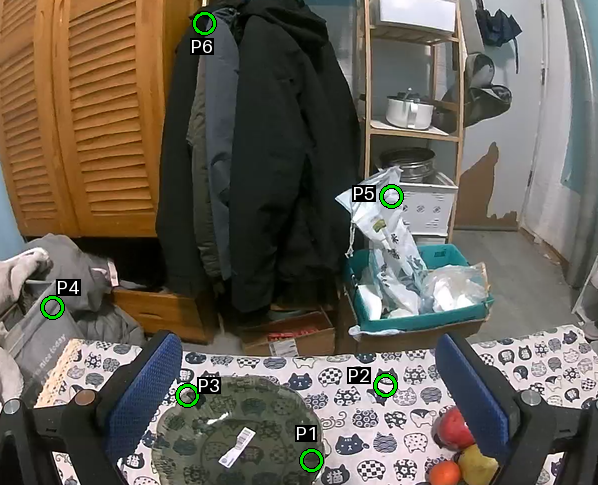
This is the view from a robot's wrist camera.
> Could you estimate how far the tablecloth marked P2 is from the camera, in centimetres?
46.0
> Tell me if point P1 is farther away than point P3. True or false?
false
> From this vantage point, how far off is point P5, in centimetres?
73.7
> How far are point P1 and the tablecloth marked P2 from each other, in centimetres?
18.4
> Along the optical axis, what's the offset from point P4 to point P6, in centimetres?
8.2
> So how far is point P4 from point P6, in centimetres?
71.6
